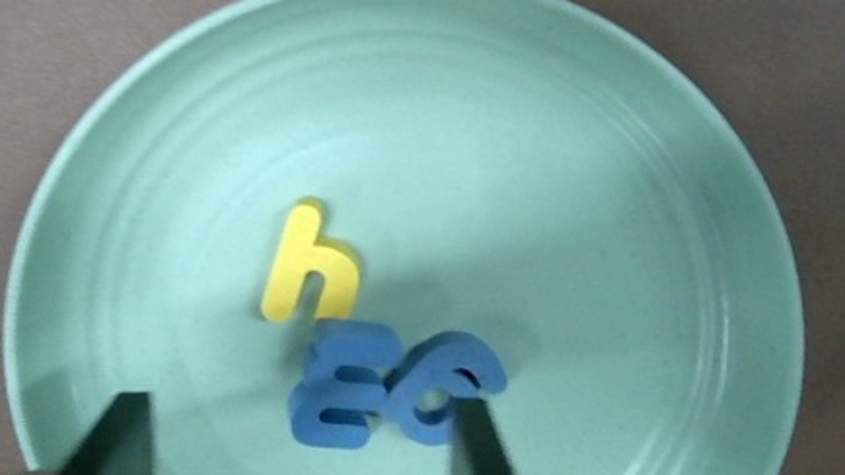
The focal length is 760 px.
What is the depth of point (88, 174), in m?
0.191
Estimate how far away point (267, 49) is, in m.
0.189
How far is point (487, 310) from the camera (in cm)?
20.8
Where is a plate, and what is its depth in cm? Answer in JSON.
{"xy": [534, 189], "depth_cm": 20.1}
